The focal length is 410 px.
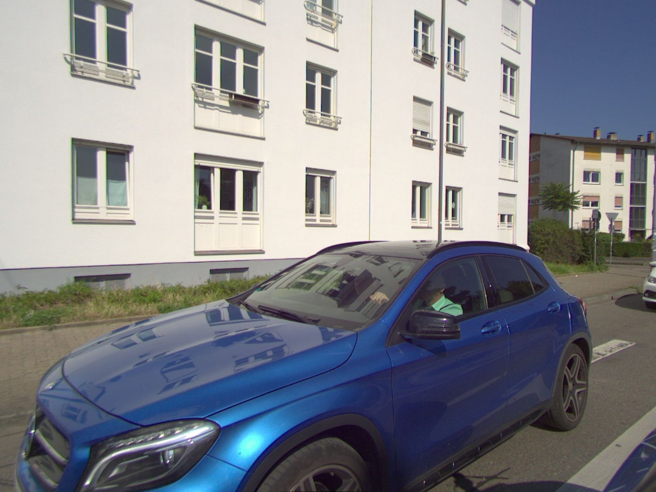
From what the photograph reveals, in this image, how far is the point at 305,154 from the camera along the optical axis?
36.6 feet

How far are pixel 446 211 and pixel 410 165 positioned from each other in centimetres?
244

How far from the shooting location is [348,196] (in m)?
12.1

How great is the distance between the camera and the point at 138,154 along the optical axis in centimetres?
858

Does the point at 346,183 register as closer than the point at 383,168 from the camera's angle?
Yes

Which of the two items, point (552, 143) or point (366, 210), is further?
point (552, 143)

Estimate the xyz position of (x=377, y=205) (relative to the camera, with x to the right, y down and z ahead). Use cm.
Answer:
(158, -124, 1293)

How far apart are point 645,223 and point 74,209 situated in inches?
2455

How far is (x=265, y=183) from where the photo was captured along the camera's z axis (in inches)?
412

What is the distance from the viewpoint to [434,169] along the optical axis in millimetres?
14587

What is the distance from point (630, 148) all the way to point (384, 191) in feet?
169

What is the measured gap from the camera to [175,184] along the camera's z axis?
9.07 metres

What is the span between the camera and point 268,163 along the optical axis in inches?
412

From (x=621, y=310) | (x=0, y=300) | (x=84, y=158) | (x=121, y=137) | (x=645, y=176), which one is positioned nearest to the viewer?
(x=0, y=300)

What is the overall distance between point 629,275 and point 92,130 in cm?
1939

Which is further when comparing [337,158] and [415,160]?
[415,160]

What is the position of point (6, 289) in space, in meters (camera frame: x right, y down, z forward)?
(-5.76, 0.75, 7.29)

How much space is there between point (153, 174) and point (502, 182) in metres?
14.1

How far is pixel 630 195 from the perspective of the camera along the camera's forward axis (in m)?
49.8

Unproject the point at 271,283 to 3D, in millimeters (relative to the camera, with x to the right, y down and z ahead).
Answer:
(-456, 289, 3269)

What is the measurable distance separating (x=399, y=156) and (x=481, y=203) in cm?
506

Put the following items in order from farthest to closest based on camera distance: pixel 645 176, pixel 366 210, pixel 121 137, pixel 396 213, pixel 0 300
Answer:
pixel 645 176 → pixel 396 213 → pixel 366 210 → pixel 121 137 → pixel 0 300

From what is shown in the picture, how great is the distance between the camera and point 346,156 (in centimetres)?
1205
